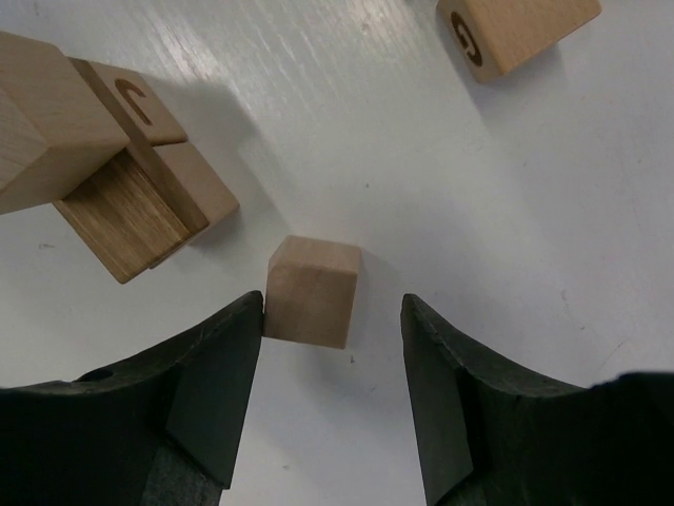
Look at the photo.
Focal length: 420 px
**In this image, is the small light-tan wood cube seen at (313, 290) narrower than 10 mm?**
nope

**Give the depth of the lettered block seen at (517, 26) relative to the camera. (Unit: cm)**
11.2 cm

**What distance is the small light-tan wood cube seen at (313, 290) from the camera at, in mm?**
139 mm

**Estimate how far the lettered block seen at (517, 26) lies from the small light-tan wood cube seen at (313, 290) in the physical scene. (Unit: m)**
0.098 m

